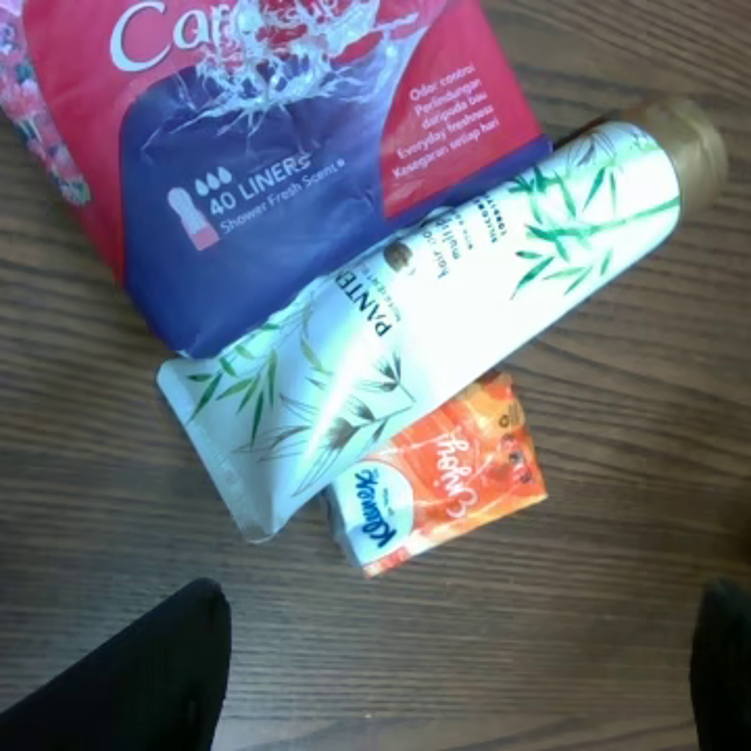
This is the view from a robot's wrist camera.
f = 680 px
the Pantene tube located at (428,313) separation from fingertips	0.13 meters
